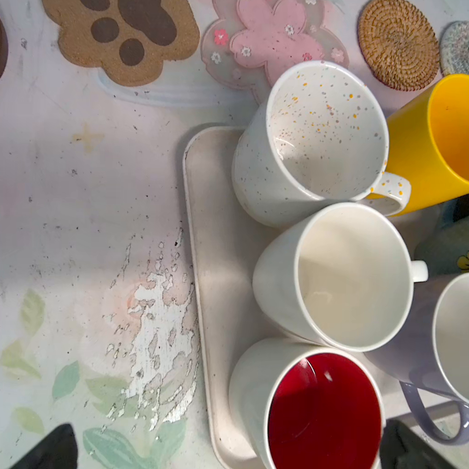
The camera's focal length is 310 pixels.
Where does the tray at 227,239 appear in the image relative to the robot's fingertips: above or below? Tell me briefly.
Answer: The tray at 227,239 appears above the robot's fingertips in the image.
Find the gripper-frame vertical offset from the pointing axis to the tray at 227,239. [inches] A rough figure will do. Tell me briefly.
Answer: The gripper should go 1 in down.
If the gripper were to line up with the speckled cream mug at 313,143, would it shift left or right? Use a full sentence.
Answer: For alignment with the speckled cream mug at 313,143, the direction of travel is right.
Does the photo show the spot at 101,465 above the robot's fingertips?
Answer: No.
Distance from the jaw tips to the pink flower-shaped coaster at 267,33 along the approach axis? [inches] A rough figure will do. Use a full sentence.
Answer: Along where the gripper points, the separation between its tips and the pink flower-shaped coaster at 267,33 is 12 in.
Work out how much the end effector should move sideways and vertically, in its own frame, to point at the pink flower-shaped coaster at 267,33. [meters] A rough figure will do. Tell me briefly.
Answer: Shift 0.04 m to the right and 0.13 m up.
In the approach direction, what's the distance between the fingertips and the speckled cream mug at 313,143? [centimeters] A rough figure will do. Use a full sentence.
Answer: The axial distance from the jaws to the speckled cream mug at 313,143 is 22 cm.
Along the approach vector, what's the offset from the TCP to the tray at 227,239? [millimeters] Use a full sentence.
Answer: Along the tool axis, the tray at 227,239 sits beyond the tool tip by 180 mm.
